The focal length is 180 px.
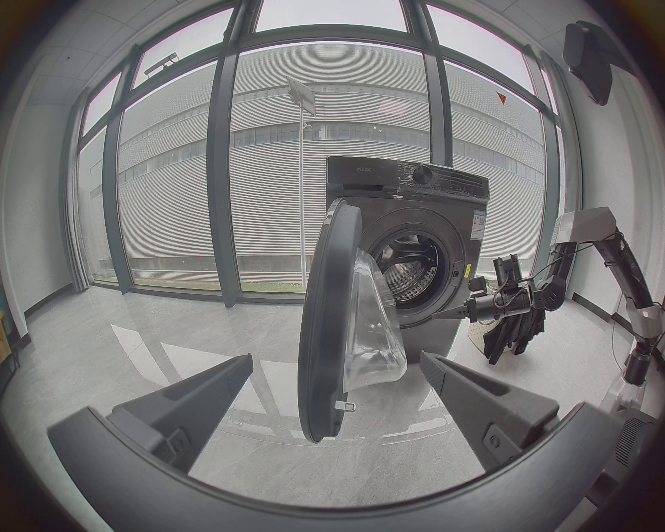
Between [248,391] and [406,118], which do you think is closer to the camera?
[248,391]

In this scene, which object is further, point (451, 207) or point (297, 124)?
point (297, 124)

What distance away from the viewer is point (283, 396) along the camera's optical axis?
60.6 cm

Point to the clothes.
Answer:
(511, 338)

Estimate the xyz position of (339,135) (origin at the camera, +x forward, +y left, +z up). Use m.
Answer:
(0.998, -0.051, 0.831)

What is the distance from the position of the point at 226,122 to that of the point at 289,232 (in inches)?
35.78

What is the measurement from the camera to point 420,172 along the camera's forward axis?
1.568 ft

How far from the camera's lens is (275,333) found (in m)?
0.983

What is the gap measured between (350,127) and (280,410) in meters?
1.521

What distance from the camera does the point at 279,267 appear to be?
4.232 ft

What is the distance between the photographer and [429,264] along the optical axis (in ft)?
2.205

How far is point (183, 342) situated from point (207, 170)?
1063 millimetres

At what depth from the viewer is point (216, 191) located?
98.1 centimetres

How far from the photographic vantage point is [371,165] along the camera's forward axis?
0.480 meters

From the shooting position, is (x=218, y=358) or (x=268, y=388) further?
(x=218, y=358)

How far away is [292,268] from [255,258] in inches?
11.44

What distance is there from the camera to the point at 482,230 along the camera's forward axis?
21.17 inches

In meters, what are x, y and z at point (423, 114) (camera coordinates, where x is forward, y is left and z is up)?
(0.928, -0.636, 1.052)
